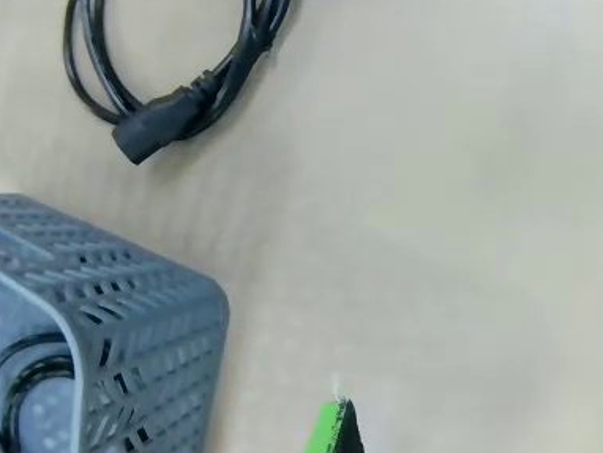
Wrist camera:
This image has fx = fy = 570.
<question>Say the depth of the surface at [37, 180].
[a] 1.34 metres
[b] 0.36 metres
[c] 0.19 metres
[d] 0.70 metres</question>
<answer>[b]</answer>
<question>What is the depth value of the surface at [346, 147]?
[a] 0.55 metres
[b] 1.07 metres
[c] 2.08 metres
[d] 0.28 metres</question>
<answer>[d]</answer>
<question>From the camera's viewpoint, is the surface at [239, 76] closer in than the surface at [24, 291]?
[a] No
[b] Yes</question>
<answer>[a]</answer>
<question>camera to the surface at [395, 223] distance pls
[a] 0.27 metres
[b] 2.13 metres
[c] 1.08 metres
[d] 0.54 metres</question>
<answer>[a]</answer>
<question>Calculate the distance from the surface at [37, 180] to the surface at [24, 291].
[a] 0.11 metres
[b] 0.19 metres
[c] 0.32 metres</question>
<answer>[b]</answer>
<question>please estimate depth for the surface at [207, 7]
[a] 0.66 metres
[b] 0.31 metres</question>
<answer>[b]</answer>
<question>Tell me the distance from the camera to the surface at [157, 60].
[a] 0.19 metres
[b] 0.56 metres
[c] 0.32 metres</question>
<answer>[c]</answer>
